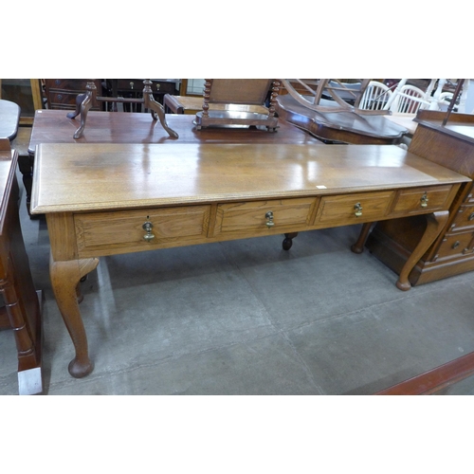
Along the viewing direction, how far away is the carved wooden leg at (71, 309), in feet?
6.1
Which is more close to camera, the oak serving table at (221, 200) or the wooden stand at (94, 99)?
oak serving table
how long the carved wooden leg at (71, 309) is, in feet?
1.4
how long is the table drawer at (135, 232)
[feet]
1.6
